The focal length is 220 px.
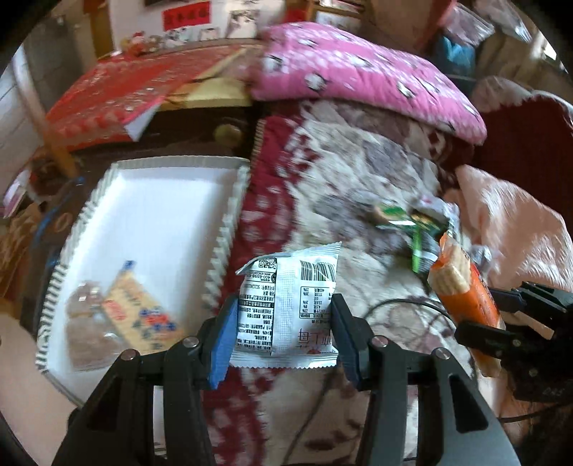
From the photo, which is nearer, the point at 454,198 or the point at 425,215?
the point at 425,215

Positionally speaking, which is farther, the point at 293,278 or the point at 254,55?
the point at 254,55

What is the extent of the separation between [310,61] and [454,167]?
1.351 ft

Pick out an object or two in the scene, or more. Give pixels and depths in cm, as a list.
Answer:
- white tray [161,201]: 26.1 cm
- red-and-cream patterned blanket [340,161]: 33.1 cm
- white snack packet [288,305]: 11.1 cm

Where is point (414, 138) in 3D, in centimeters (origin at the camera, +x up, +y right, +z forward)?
(22.7, 28.6, 38.9)

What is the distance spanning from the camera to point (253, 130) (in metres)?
0.53

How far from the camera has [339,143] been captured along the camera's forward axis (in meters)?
0.35

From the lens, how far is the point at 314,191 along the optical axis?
0.30 metres

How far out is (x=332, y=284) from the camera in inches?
4.63

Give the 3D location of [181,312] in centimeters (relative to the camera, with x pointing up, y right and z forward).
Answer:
(-7.0, -10.3, 19.4)

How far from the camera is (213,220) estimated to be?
0.817ft

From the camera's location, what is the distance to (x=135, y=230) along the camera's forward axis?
0.24m

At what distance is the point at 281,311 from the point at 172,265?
0.16m

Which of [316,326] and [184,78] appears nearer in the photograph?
[316,326]

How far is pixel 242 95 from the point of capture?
1.373 ft

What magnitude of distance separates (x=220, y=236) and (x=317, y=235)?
4.34 inches

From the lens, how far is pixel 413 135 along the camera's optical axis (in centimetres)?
38.5

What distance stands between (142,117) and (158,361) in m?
0.59
